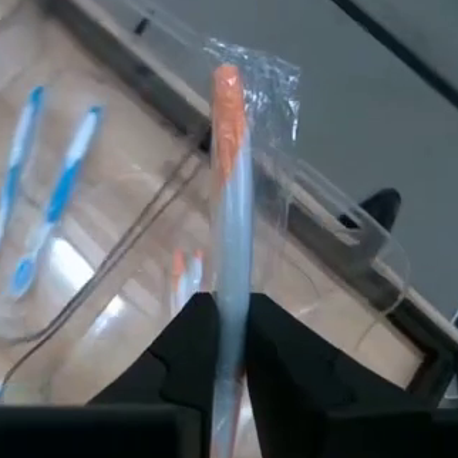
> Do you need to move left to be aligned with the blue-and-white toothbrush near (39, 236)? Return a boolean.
True
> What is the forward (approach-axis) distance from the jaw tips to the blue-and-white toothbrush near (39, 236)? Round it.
25 cm.
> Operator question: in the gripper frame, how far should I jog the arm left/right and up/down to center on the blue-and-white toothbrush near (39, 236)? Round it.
Left by 13 cm, down by 8 cm.
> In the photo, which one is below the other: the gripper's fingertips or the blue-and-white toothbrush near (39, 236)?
The gripper's fingertips.
